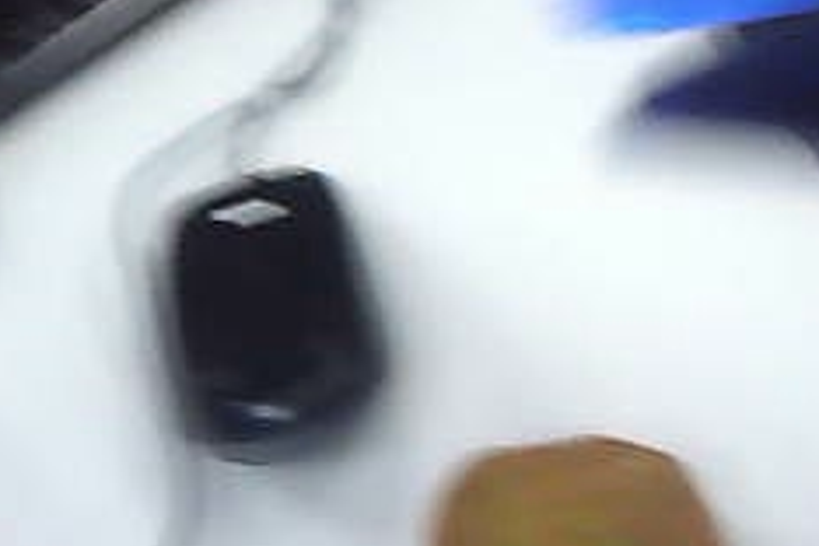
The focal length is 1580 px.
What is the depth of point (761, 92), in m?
0.248
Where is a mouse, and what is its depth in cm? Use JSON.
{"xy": [274, 320], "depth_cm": 39.3}
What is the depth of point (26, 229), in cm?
46.4
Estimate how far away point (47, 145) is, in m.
0.489
